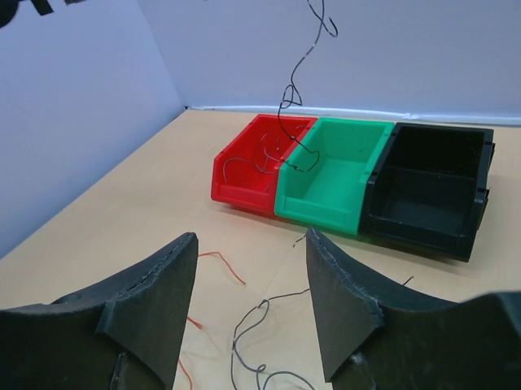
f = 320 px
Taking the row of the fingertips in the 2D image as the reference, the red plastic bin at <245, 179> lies above it.
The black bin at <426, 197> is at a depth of 18 in.
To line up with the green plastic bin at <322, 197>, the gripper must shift right.
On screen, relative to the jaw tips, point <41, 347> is lower.
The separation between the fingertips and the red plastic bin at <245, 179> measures 16 in.
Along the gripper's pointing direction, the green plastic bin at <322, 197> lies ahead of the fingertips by 9 in.
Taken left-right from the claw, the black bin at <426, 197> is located 9 in right.
